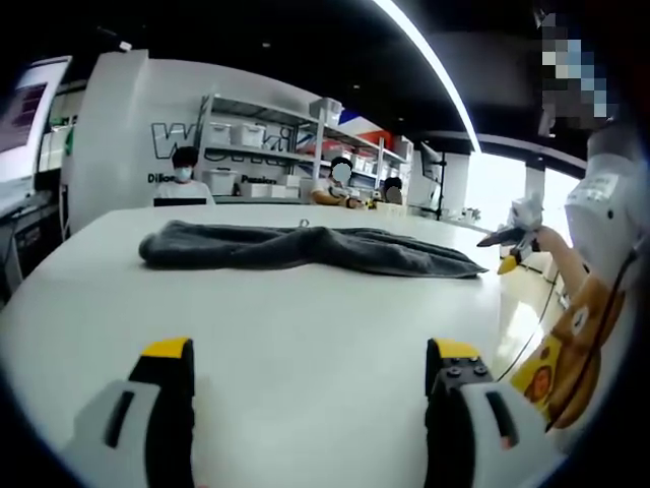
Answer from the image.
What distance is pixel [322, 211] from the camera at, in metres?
Maybe 1.14 m.
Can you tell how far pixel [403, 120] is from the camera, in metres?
4.32 m from the camera.
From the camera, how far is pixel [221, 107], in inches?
Close to 79 in.
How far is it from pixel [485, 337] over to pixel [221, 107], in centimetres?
About 288 cm, straight-line.
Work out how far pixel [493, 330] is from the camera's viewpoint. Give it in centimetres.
About 18 cm from the camera.
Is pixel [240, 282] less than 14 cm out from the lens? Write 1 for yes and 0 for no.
0
